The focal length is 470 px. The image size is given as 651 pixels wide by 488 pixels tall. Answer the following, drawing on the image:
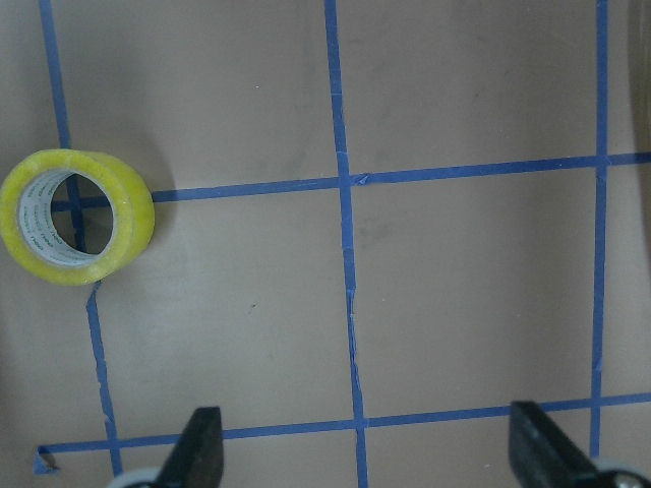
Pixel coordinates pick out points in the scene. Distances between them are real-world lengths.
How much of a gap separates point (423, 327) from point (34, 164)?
36.5 cm

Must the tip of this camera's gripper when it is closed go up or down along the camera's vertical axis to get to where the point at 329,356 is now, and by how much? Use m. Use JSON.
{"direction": "down", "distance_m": 0.051}

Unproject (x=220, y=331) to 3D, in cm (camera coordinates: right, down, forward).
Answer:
(-10.3, 8.4, 45.2)

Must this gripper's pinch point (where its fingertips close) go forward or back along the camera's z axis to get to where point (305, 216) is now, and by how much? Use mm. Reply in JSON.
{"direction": "forward", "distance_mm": 275}

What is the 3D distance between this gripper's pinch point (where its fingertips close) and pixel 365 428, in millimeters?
339

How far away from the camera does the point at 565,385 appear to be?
0.471m

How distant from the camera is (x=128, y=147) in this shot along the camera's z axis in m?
0.421

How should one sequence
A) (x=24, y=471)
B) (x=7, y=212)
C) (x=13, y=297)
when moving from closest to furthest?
1. (x=7, y=212)
2. (x=13, y=297)
3. (x=24, y=471)

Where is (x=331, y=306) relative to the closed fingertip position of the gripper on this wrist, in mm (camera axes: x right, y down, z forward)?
(-8, 2, 290)

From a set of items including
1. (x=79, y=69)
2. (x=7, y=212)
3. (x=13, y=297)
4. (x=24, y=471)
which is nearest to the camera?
(x=7, y=212)

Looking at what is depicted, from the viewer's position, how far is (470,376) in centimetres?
46.6

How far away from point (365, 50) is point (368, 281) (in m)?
0.207

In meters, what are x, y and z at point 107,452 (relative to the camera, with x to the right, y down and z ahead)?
(-0.220, 0.208, 0.470)

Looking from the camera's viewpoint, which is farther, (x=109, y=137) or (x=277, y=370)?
(x=277, y=370)

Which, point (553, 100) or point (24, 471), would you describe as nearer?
point (553, 100)

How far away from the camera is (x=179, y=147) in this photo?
1.384 ft

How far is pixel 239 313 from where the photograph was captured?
17.69 inches

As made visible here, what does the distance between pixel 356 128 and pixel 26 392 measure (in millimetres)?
404

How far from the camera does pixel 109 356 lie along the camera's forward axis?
453 mm

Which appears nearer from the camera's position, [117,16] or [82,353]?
[117,16]

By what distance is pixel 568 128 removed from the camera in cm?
42.8

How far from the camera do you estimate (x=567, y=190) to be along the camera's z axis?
437 mm

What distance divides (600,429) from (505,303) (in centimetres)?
17.3

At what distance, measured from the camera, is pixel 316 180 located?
0.430 m

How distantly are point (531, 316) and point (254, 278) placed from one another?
268mm

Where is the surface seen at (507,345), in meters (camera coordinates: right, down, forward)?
(0.175, 0.099, 0.462)

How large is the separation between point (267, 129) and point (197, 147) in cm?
6.4
